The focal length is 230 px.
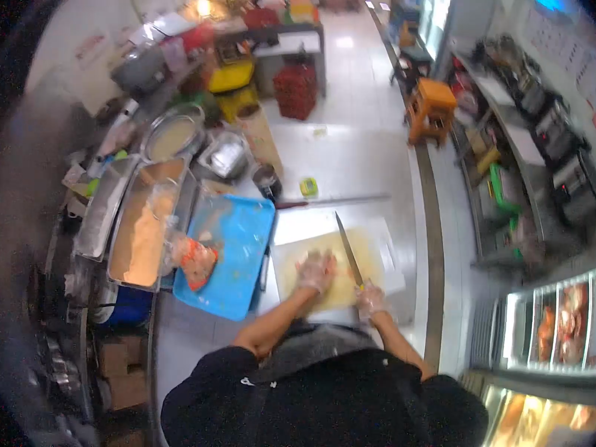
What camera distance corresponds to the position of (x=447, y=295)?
130.2 cm

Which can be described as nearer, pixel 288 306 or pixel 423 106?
pixel 288 306

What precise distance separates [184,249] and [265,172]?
0.365 metres

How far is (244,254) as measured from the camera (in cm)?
71.4

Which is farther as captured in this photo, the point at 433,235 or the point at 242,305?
the point at 433,235

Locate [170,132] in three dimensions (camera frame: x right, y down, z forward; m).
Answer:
(-0.597, -0.426, 0.887)

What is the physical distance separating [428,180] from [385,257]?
1.325 meters

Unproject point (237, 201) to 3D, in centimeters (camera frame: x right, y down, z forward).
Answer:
(-21.1, -7.8, 78.1)

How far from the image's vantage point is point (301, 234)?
2.464 feet

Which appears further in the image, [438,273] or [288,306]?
[438,273]

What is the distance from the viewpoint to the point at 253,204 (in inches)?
30.11

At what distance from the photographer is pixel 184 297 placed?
664mm

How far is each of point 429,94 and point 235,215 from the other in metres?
1.606

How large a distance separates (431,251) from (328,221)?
1.107m

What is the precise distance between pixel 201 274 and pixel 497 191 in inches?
70.74

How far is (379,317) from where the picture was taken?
0.509 m

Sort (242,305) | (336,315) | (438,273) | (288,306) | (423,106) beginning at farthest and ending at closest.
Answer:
(423,106) → (438,273) → (242,305) → (336,315) → (288,306)

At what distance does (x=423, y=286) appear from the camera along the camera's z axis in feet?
4.374

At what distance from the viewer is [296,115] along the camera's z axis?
1.937 meters

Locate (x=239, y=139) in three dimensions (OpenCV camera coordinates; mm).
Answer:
(-233, -332, 841)

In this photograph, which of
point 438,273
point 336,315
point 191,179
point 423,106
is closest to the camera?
point 336,315

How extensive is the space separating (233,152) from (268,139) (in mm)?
203

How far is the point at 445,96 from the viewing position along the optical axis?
4.275 ft
